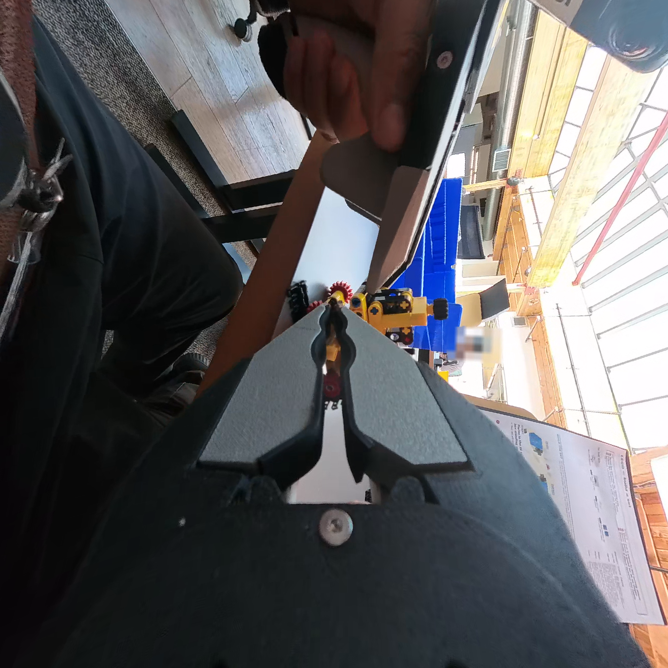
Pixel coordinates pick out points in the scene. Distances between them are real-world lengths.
Any idea how far the point at column 628, row 581 is from the point at column 46, row 87? No need to be exact. Answer in a sentence.
Answer: The Euclidean distance from the point at column 628, row 581 to the point at column 46, row 87 measures 94 centimetres.
How far do you reckon the point at column 308, row 113 is from the point at column 210, row 24? No need to be exact. Answer in a sentence.
Answer: Between the point at column 308, row 113 and the point at column 210, row 24, the distance is 140 centimetres.
How much further from the camera does the point at column 628, row 581 appear to be than the point at column 46, row 87? No need to be exact. Answer in a sentence.
Answer: The extra depth of the point at column 628, row 581 over the point at column 46, row 87 is 32 centimetres.
How much is the distance from the point at column 338, row 482 to the point at column 63, row 48? No need to be exact. Answer in a sentence.
Answer: The direct distance between the point at column 338, row 482 and the point at column 63, row 48 works out to 106 centimetres.
If I'm looking through this camera, how far away is the point at column 338, row 482? No need to be exact. Answer in a sentence.
Answer: The image puts the point at column 338, row 482 at a depth of 23 centimetres.
is the camera less than 50 centimetres away from the point at column 210, row 24
Answer: no
Between the point at column 63, row 48 and the point at column 308, row 113, which is at greater depth? Answer in a sentence.
Answer: Ranking the point at column 63, row 48 and the point at column 308, row 113 by depth, the farther comes out as the point at column 63, row 48.
From this vantage point, how far off is the point at column 4, row 606? No need to be exact. Answer in a sentence.
Answer: Seen from the camera, the point at column 4, row 606 lies at a depth of 14 centimetres.
